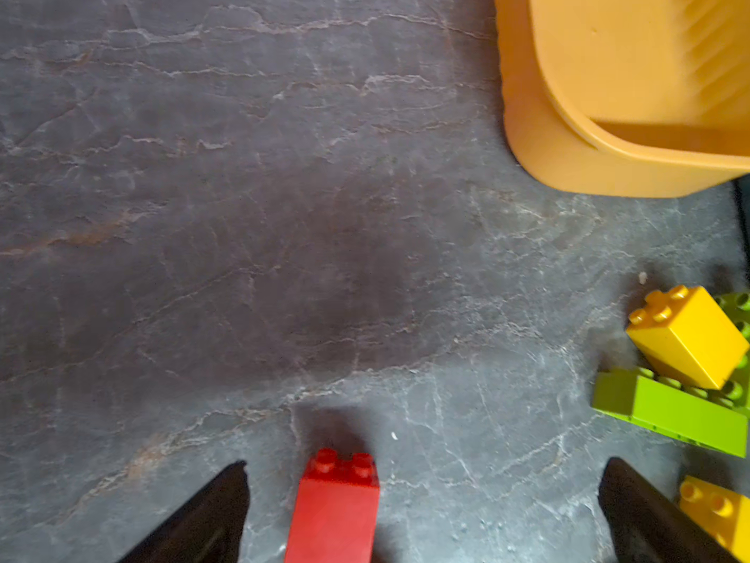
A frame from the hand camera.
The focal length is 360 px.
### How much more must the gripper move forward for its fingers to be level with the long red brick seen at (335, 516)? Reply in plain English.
It's 2.3 cm.

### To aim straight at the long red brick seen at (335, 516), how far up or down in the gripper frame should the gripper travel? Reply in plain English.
Nudge it 5.1 cm down.

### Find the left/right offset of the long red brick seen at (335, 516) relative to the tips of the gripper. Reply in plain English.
Probably 3.3 cm to the left.

